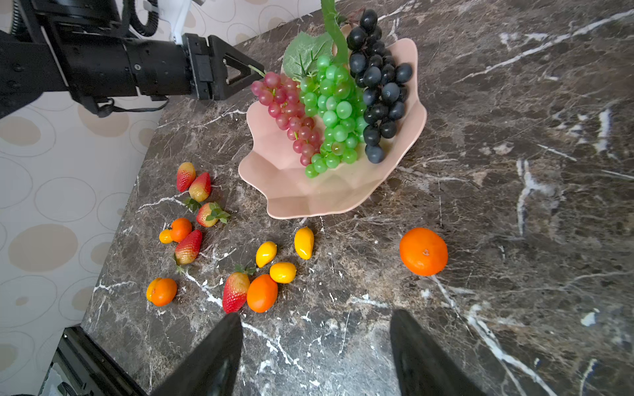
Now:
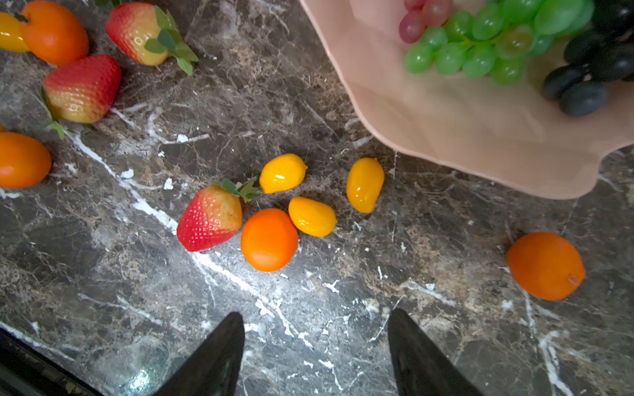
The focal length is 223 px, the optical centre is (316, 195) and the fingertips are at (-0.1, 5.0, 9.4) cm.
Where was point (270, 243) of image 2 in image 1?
[258, 292]
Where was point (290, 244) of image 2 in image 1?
[269, 290]
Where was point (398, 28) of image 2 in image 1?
[301, 162]
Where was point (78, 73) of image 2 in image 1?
[186, 241]
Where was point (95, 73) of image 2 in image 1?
[191, 238]
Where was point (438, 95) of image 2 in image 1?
[328, 181]
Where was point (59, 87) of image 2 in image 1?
[179, 249]
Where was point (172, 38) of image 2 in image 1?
[215, 211]
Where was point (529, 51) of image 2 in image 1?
[344, 148]
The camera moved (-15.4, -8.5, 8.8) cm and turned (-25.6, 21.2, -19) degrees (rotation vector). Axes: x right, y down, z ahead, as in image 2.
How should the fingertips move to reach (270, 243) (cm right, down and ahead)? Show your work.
Same point in image 1: (258, 292)
Lens distortion: small
With the camera's turn undone = (258, 292) rotated by (25.6, -21.2, 19) degrees = (147, 154)
Disparity in x = 147 - 270 = -123 px
Pixels from centre = 147 - 316 = -169 px
Depth = (focal length * move right - pixels from centre * move ahead) / disparity = (223 * (-15.4) - (-169) * 8.8) / (-123) = (-3434.2 - (-1487.2)) / (-123) = -1947 / (-123) = 15.8 cm
Right of the camera ~ -3.3 cm
Down from the camera ~ 3.2 cm
From the fingertips = (right, down, depth) - fingertips = (-3.3, 3.2, 15.8) - (-0.1, 5.0, 9.4) = (-3.2, -1.8, 6.4) cm
Would closing now pinch that exact spot? no
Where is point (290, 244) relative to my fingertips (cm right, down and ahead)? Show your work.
Same point in image 1: (269, 290)
Lens distortion: small
With the camera's turn undone = (269, 290) rotated by (25.6, -21.2, 19) degrees = (162, 156)
Disparity in x = 162 - 290 = -128 px
Pixels from centre = 162 - 316 = -154 px
Depth = (focal length * move right - pixels from centre * move ahead) / disparity = (223 * (-15.4) - (-154) * 8.8) / (-128) = (-3434.2 - (-1355.2)) / (-128) = -2079 / (-128) = 16.2 cm
Right of the camera ~ -1.9 cm
Down from the camera ~ 3.4 cm
From the fingertips = (right, down, depth) - fingertips = (-1.9, 3.4, 16.2) - (-0.1, 5.0, 9.4) = (-1.8, -1.6, 6.8) cm
Would closing now pinch that exact spot? no
